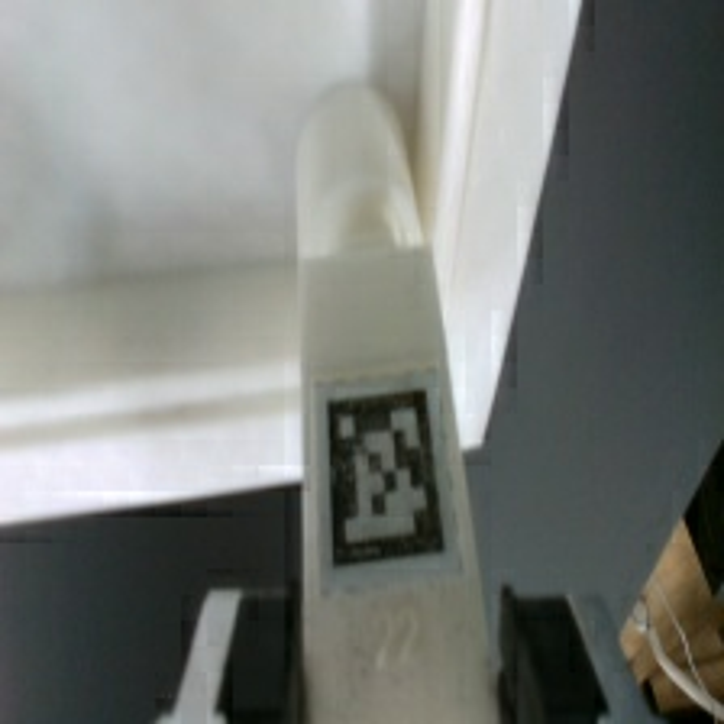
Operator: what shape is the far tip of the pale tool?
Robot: The far tip is rounded, like the end of a scoop or spatula.
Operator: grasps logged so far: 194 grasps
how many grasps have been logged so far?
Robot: 194 grasps
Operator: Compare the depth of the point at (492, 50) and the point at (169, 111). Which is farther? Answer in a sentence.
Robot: It would be the point at (169, 111).
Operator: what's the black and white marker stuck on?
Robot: It's on the flat top of the pale handle held between the gripper jaws.
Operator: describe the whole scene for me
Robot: A gripper holds a pale tool with a black and white square-patterned marker on its handle, and the tool's rounded end reaches over a white tray-like object. The surface around it is dark grey. At the lower right there's something brown with a pale cable or cord in front of it.
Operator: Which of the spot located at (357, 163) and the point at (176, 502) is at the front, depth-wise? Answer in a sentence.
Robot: The spot located at (357, 163) is closest.
